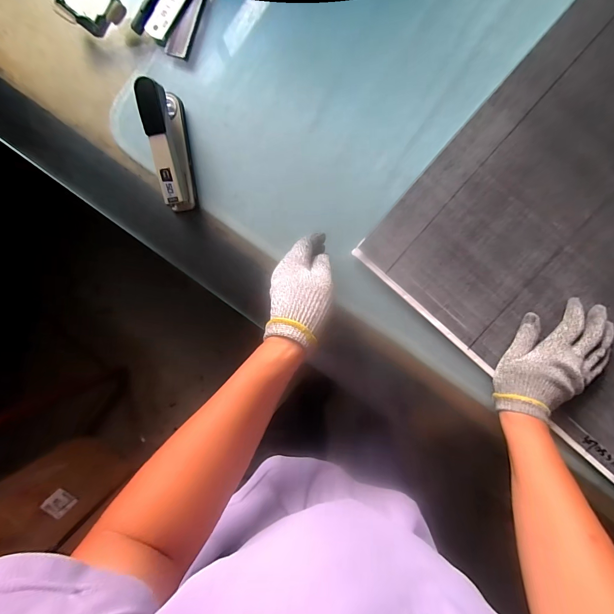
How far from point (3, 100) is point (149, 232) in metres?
0.286

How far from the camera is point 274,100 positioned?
42.3cm

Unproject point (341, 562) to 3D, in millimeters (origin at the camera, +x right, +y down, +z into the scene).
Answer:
(24, 176, 218)

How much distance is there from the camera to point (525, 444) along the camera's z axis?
348mm

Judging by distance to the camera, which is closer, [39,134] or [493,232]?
[493,232]

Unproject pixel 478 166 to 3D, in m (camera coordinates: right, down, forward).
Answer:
(0.224, -0.183, 0.399)

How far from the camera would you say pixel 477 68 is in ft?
1.292

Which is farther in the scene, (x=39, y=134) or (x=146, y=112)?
(x=39, y=134)

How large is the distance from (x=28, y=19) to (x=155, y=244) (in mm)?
376

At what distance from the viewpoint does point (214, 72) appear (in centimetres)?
43.2

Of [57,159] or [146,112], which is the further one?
[57,159]

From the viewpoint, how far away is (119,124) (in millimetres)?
446

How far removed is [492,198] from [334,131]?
0.225 metres

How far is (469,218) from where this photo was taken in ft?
1.325

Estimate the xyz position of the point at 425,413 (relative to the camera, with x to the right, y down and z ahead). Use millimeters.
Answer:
(195, 174, 510)

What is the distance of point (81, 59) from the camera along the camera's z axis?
1.473 ft

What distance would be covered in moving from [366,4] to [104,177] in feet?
1.404

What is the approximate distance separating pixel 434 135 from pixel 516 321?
267mm

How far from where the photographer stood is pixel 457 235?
40.6 centimetres

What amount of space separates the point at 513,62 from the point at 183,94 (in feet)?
1.427

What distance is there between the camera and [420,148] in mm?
404
